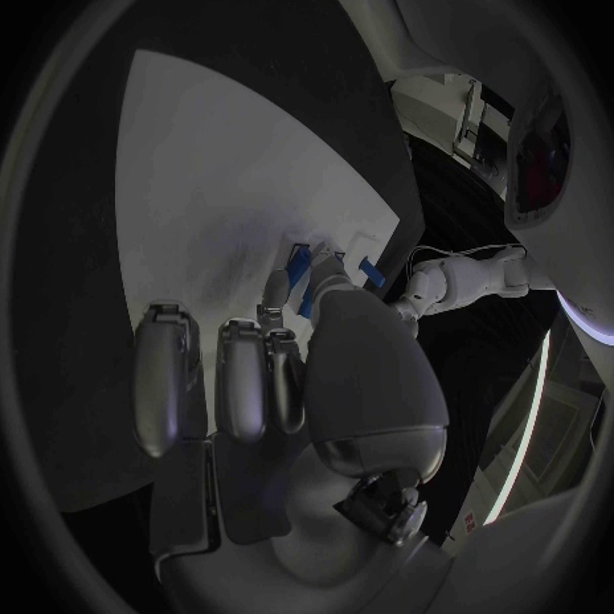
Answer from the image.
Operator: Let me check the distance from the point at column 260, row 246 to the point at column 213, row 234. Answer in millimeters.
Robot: Taking depth into account, the point at column 260, row 246 and the point at column 213, row 234 are 41 millimeters apart.
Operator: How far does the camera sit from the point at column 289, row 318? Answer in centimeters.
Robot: The point at column 289, row 318 appears at a camera distance of 23.0 centimeters.
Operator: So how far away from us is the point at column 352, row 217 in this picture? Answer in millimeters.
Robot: Seen from the camera, the point at column 352, row 217 lies at a depth of 201 millimeters.
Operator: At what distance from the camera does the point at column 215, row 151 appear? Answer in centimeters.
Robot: Relative to the camera, the point at column 215, row 151 sits at a depth of 7.3 centimeters.
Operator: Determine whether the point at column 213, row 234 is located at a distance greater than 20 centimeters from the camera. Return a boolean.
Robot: False
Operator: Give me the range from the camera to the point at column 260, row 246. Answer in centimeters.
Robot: The camera sees the point at column 260, row 246 at a depth of 13.5 centimeters.
